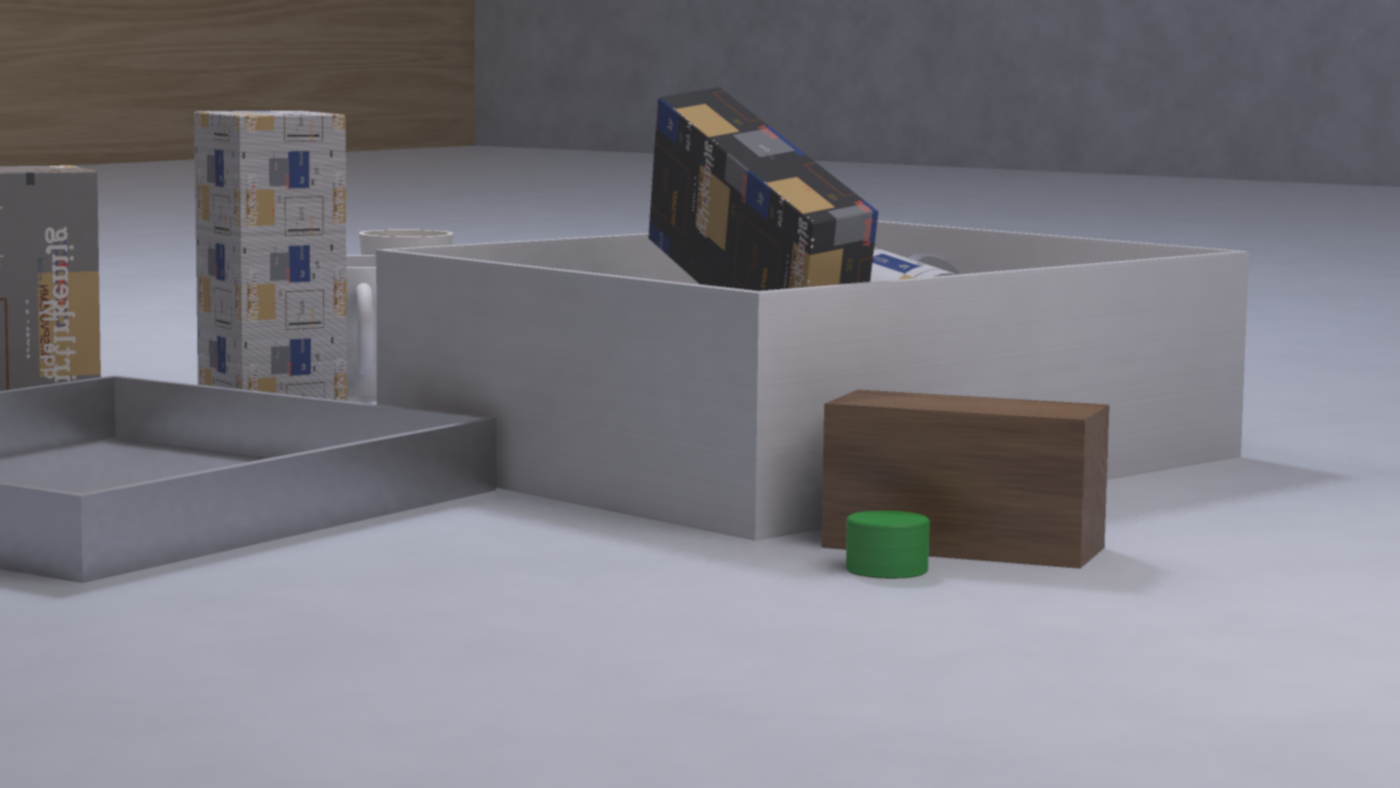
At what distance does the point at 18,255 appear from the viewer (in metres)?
1.601

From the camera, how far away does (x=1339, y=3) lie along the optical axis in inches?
171.09

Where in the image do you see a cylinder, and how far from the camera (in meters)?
(887, 544), 1.224 meters

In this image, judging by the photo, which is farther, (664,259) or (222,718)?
(664,259)

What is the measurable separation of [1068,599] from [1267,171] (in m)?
3.374

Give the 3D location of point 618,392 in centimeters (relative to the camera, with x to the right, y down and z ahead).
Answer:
(-4.1, -0.1, 137.6)

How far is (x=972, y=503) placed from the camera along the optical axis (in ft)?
4.163

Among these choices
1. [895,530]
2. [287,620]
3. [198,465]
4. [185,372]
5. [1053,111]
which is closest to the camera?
[287,620]

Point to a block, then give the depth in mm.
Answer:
(971, 473), 1267 mm

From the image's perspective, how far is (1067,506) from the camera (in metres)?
1.254

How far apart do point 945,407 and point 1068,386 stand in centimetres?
20.7

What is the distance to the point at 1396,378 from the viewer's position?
76.91 inches

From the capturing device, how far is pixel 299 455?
4.297 ft

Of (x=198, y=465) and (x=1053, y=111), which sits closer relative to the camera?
(x=198, y=465)

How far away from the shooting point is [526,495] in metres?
1.430

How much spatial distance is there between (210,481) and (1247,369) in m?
0.968

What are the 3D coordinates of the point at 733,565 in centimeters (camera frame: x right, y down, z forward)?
(1.5, 7.9, 125.3)

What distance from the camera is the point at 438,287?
1.474 m

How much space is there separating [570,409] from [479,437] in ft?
0.186
